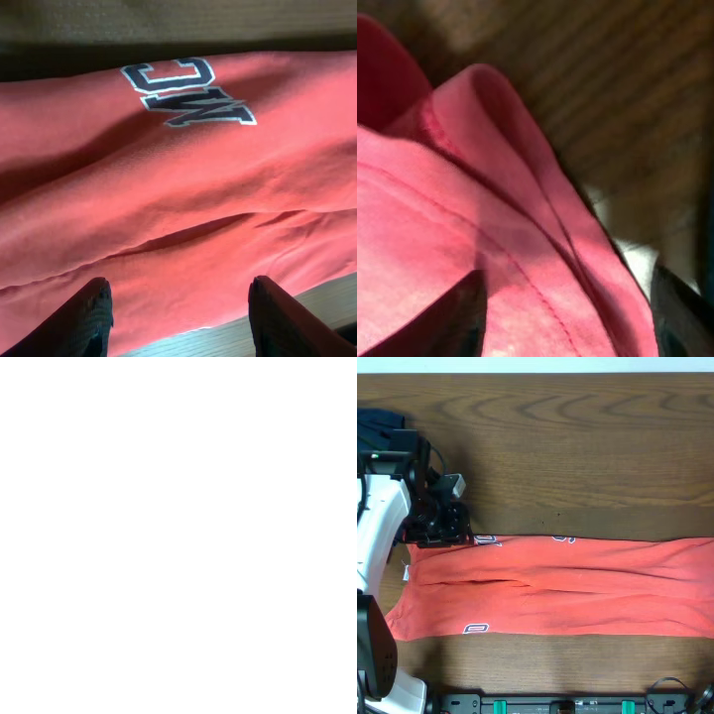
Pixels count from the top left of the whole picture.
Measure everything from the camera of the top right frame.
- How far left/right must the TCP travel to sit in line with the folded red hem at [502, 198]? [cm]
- I need to move sideways to line up with the folded red hem at [502, 198], and the move is 1.8 centimetres left.
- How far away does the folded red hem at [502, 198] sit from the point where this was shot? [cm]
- The folded red hem at [502, 198] sits 8.7 centimetres from the camera.
